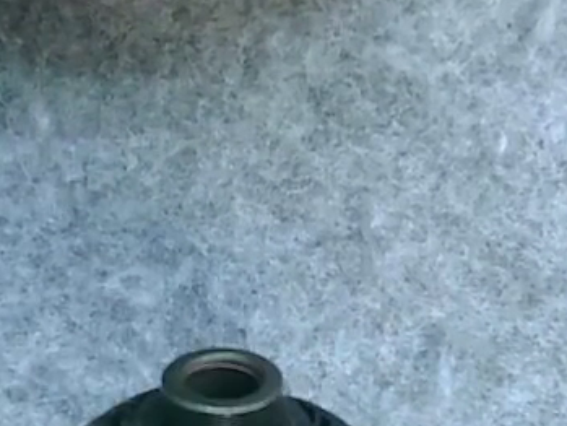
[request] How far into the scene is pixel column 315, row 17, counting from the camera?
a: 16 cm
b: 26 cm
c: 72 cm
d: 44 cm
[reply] a
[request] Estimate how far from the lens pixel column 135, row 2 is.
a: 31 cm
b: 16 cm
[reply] b
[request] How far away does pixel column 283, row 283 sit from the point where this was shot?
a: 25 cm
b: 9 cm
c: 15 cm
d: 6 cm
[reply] c
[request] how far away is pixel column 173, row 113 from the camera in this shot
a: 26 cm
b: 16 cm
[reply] b
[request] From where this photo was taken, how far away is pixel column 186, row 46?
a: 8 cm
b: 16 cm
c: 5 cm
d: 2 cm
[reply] b
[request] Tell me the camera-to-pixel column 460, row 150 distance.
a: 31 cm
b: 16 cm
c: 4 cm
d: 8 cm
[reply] b
